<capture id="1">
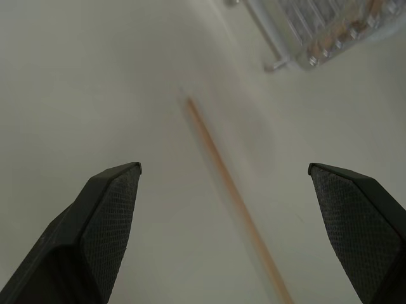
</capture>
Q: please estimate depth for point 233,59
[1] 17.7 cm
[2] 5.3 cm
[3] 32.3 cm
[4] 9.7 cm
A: [1]
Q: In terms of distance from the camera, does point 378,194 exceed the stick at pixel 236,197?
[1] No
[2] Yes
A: [1]
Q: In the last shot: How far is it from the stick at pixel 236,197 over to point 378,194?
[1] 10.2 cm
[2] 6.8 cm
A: [1]
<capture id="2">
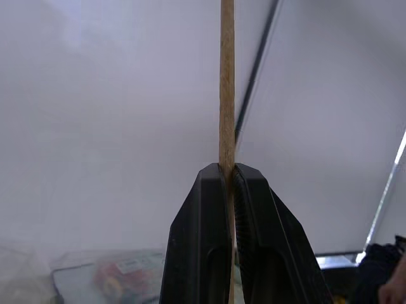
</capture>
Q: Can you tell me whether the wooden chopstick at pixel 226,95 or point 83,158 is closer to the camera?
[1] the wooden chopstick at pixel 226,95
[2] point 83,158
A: [1]
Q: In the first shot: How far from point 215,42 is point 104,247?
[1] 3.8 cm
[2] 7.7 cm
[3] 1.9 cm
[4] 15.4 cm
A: [4]
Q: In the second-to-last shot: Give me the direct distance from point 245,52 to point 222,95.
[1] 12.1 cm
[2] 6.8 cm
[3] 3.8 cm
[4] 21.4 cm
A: [3]
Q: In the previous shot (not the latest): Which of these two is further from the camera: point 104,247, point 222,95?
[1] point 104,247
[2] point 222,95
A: [2]
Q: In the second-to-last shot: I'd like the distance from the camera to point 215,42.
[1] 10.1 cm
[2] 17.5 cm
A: [2]
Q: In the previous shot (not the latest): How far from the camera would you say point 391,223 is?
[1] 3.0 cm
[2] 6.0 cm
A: [2]
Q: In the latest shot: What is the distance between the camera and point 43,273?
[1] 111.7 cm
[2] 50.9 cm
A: [2]
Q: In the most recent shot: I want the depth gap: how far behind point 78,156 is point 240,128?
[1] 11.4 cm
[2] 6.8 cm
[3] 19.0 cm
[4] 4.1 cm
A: [3]
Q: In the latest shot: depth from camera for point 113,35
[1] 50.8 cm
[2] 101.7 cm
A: [1]
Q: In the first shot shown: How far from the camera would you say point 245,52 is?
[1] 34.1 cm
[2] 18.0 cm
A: [2]
